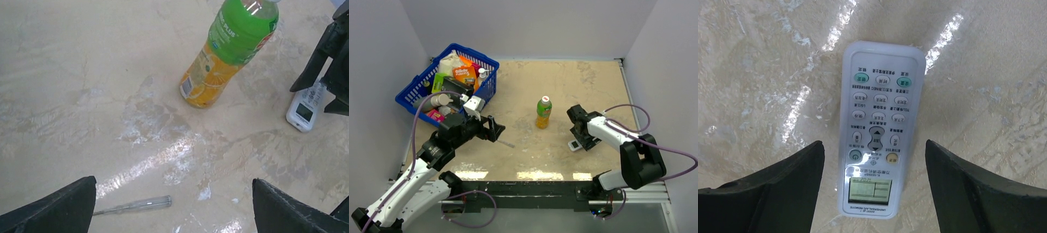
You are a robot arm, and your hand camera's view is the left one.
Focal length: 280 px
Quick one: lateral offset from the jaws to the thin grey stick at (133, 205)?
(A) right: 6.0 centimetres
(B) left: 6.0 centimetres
B
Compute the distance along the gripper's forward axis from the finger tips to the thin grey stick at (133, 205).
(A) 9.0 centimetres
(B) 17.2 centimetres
A
